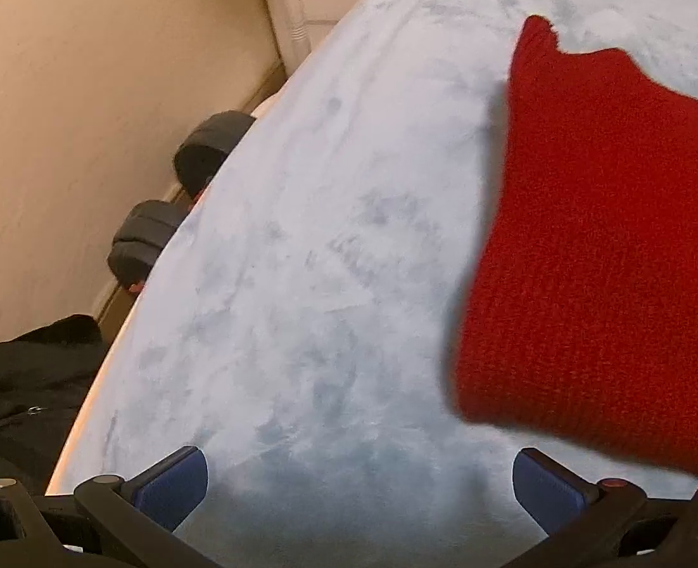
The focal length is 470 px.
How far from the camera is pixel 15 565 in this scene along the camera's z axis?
4.9cm

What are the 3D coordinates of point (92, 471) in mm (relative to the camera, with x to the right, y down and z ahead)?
(-138, 95, 207)

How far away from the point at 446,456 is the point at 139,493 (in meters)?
0.14

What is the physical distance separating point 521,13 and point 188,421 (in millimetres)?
497

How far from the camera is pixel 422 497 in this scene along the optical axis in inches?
7.24

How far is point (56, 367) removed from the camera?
0.39 metres

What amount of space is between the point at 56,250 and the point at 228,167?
48.9 cm

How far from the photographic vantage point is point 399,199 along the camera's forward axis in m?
0.28

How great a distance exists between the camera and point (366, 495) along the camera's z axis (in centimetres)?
18.7

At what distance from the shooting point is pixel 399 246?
10.35 inches

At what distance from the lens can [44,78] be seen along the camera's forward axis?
1.730ft

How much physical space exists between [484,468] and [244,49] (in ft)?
3.38

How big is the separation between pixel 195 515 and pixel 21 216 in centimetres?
59.4

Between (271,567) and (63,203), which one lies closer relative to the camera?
(271,567)

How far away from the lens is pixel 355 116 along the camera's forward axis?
338mm

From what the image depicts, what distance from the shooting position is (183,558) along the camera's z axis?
0.206 ft

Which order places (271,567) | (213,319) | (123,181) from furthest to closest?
(123,181)
(213,319)
(271,567)

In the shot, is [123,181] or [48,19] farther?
[123,181]

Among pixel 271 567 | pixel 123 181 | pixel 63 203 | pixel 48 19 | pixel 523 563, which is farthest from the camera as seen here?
pixel 123 181

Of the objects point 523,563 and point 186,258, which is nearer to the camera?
point 523,563

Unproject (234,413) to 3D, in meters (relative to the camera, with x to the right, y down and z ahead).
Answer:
(-0.056, 0.062, 0.217)

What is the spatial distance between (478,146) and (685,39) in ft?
1.36

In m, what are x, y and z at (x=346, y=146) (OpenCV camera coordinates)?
(-0.002, -0.096, 0.319)
